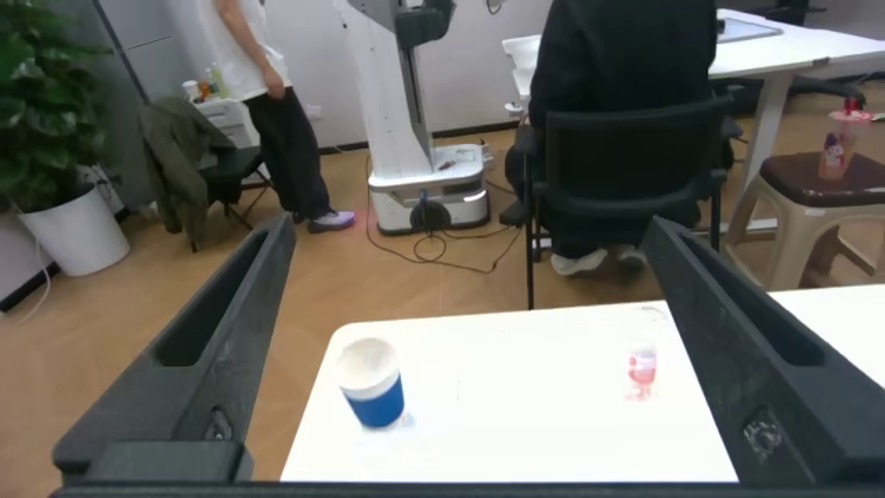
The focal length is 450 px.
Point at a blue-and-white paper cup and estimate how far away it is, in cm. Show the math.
Pixel: (369, 381)
Opposite edges: (360, 341), (381, 427)
Span in pixels = sqrt((381 - 360)**2 + (427 - 341)**2) = 89 px
Real span ~ 10.0 cm
Distance from the camera = focal length * real span / span in pixels = 450 * 10.0 / 89 = 50.6 cm
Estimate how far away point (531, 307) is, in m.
1.44
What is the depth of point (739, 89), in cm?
276.3
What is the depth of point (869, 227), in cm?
174.5
